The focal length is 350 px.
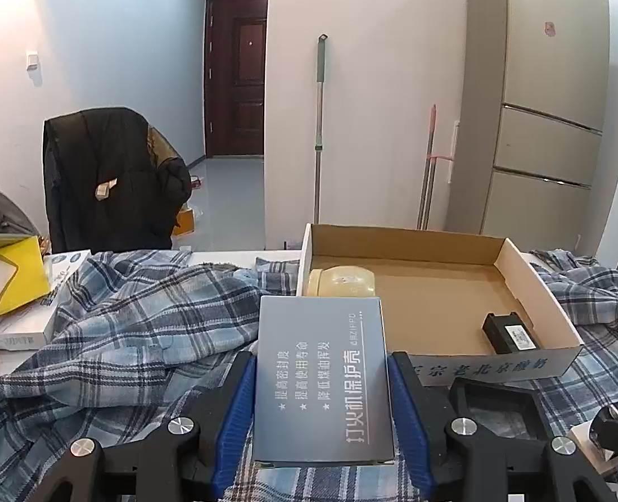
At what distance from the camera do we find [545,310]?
271 mm

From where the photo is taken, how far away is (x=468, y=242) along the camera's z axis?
368 mm

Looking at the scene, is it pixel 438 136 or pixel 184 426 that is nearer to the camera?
pixel 184 426

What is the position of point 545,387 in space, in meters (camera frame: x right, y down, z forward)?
(0.197, 0.111, 0.223)

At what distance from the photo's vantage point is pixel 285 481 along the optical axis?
0.17m

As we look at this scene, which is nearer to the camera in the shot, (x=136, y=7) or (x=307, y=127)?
(x=307, y=127)

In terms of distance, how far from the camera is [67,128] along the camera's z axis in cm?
104.5

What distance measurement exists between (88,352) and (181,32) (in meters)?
3.85

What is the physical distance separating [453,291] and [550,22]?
125.3 centimetres

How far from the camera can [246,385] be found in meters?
0.10

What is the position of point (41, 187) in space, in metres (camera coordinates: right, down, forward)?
(-1.485, -0.375, 1.471)

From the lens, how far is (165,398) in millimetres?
207

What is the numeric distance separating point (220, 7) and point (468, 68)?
348.6cm

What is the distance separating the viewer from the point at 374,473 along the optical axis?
17.1 centimetres

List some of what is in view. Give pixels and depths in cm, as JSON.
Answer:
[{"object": "open cardboard box", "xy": [541, 288], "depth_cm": 28.5}]

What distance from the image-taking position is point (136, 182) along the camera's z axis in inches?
47.69

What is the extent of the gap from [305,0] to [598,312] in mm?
1631

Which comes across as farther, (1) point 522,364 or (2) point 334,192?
(2) point 334,192
